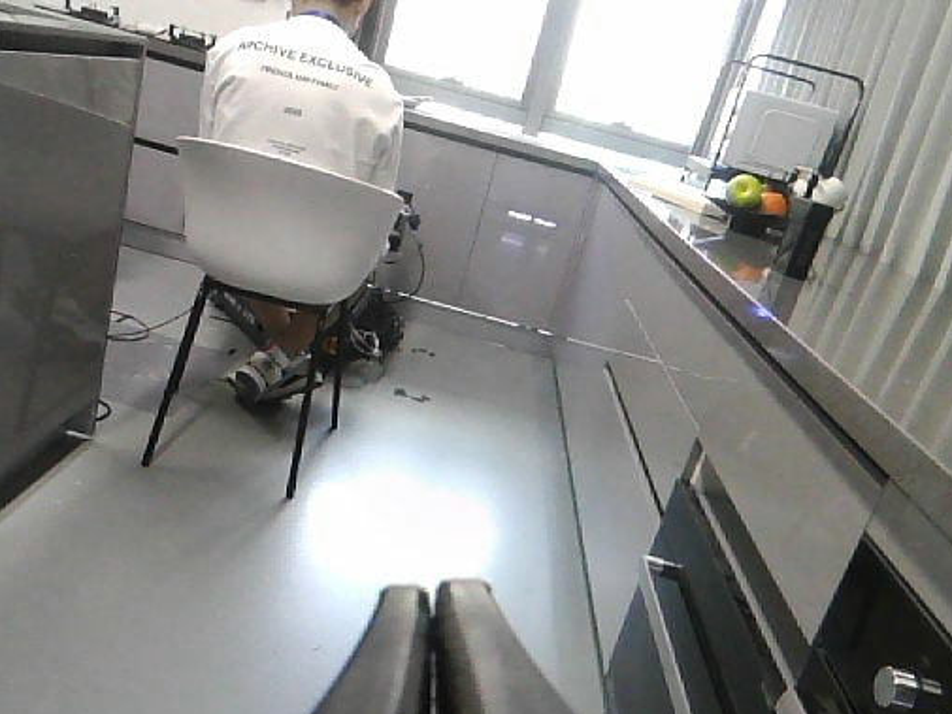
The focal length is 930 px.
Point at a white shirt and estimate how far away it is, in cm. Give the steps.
Location: (293, 93)
Edge pixels: (208, 62), (402, 116)
Size in the image = √((402 - 208)² + (116 - 62)²) = 201 px
Real size ≈ 43.7 cm
Distance from the camera = focal length · real size / size in the image = 930 · 43.7 / 201 = 202.2 cm
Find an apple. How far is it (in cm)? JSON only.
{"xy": [745, 189], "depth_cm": 222.2}
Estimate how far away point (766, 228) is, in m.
2.270
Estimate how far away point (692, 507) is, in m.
1.423
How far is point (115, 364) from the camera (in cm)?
276.2
